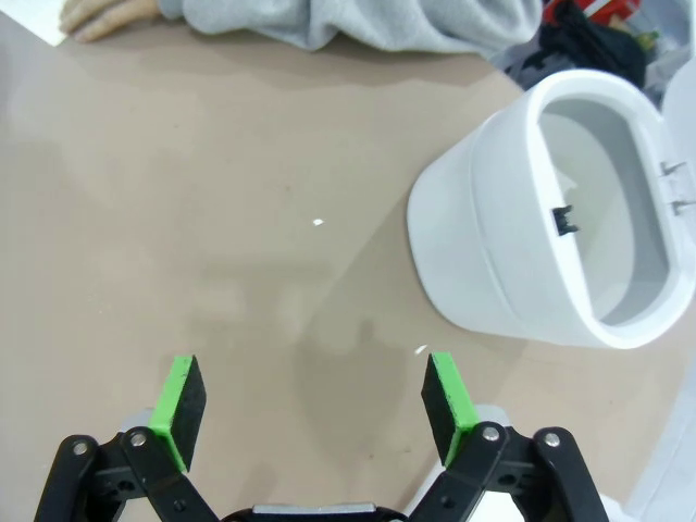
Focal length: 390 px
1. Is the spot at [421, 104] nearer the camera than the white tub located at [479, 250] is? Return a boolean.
false
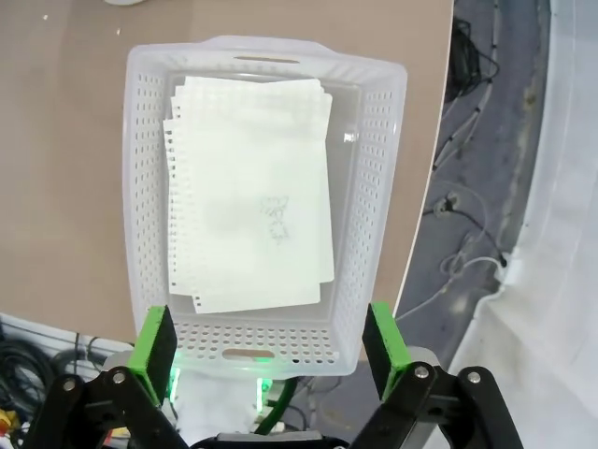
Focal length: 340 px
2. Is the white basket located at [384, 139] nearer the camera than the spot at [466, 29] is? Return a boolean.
true
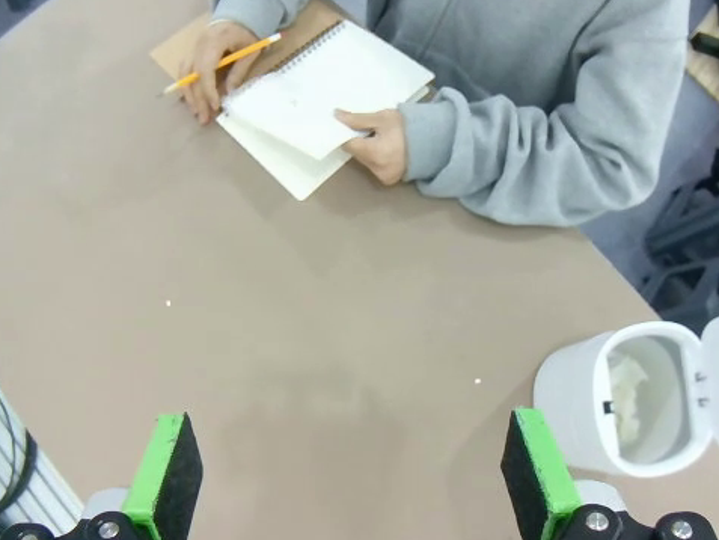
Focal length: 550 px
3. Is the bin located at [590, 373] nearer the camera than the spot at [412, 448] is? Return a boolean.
true
